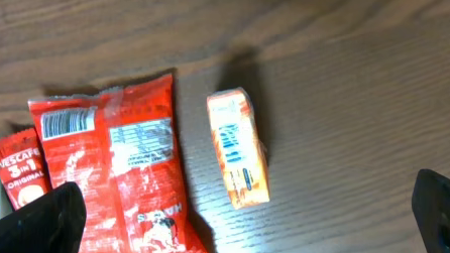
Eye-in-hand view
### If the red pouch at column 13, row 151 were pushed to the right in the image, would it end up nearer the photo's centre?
yes

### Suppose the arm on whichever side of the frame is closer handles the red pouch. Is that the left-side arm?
yes

